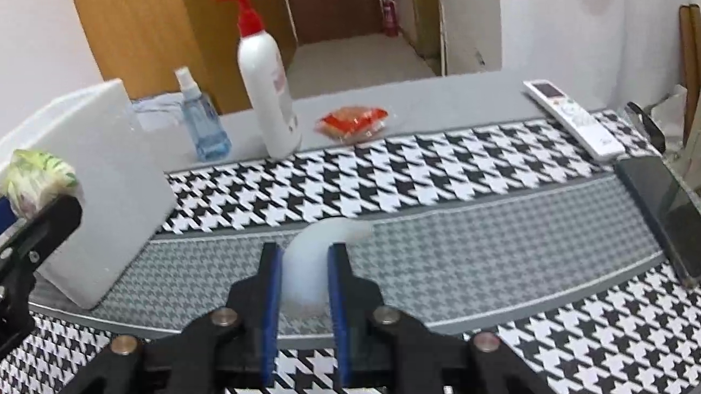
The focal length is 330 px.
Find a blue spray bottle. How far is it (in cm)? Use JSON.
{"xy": [202, 122], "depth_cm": 41.5}
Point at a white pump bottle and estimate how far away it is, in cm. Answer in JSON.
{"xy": [268, 89], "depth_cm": 35.0}
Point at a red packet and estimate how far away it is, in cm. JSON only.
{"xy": [351, 122], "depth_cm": 38.9}
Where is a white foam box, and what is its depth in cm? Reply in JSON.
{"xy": [96, 188], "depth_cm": 26.4}
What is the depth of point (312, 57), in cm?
330.2
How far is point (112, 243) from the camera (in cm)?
28.0
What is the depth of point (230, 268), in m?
0.28
